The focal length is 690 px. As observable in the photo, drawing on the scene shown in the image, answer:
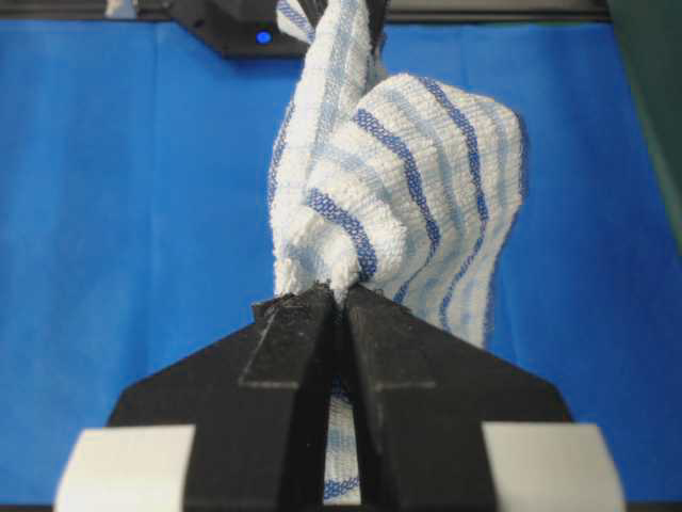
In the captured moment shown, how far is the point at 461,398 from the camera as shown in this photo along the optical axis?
0.274 feet

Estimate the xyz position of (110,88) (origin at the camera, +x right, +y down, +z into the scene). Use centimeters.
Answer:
(-18.9, -14.8, 57.7)

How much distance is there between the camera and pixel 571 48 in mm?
625

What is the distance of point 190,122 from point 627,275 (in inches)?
14.55

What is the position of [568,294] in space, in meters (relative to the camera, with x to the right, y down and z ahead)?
(0.177, 0.022, 0.529)

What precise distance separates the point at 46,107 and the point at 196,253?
7.07 inches

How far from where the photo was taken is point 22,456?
46.4cm

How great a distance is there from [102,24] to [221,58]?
0.11 metres

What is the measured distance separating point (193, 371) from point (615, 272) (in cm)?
50.6

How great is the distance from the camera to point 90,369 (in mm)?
488

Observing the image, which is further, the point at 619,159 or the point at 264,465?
the point at 619,159

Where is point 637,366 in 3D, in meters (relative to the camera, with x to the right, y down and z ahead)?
(0.224, 0.074, 0.514)

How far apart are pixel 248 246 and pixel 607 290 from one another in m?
0.28

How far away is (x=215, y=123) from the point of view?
22.37 inches

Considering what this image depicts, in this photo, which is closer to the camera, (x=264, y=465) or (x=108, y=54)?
(x=264, y=465)

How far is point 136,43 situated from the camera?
0.60 metres

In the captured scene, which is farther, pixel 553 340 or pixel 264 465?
pixel 553 340

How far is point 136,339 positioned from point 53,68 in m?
0.25

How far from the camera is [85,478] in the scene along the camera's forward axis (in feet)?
0.24

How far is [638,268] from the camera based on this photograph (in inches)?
21.49

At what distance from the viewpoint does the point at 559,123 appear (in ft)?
1.93
